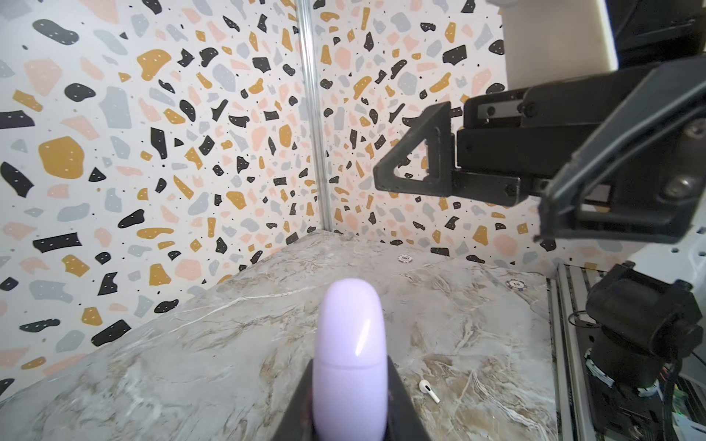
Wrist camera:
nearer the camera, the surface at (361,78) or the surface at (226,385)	The surface at (226,385)
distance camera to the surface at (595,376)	0.346 meters
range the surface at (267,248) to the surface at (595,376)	0.777 meters
